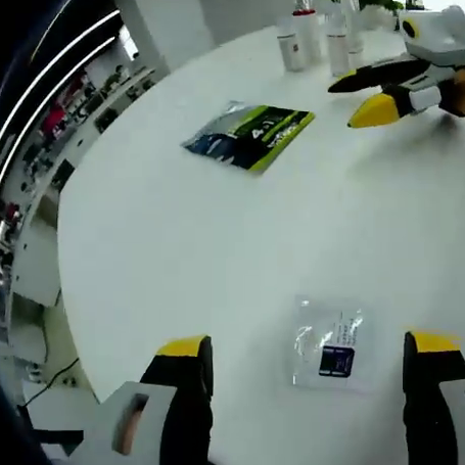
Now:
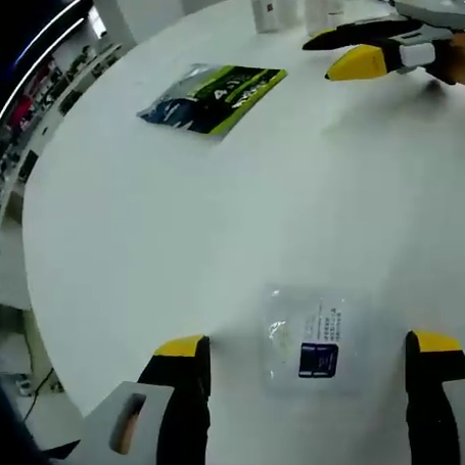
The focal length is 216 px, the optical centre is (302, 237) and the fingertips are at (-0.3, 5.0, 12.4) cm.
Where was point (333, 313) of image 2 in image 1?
[351, 321]
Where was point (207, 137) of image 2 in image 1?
[248, 172]
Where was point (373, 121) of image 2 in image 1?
[394, 157]
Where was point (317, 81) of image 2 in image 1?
[342, 123]
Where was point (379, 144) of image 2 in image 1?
[398, 180]
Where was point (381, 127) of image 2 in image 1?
[402, 162]
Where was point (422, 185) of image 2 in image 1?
[435, 215]
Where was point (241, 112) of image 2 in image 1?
[277, 152]
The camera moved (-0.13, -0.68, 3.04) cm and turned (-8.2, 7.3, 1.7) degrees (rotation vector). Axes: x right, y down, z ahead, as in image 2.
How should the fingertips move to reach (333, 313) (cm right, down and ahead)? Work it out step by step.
In image 1: (351, 321)
Lens distortion: too large to triangulate
Depth ≈ 11.8 cm
Right of the camera = (x - centre x) · depth / focal length = (333 - 302) · 11.8 / 216 = 1.7 cm
Down from the camera = (y - centre y) · depth / focal length = (313 - 237) · 11.8 / 216 = 4.2 cm
From the fingertips = (right, down, depth) - fingertips = (1.7, 4.2, 11.8) - (-0.3, 5.0, 12.4) = (2.0, -0.8, -0.6) cm
Between the fingers? maybe
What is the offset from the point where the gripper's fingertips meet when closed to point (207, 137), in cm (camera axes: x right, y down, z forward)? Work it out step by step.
In image 1: (248, 172)
Lens distortion: too large to triangulate
Depth ≈ 15.9 cm
Right of the camera ≈ -8.2 cm
Down from the camera ≈ -8.6 cm
From the fingertips = (right, down, depth) - fingertips = (-8.2, -8.6, 15.9) - (-0.3, 5.0, 12.4) = (-7.9, -13.6, 3.5) cm
Between the fingers? no
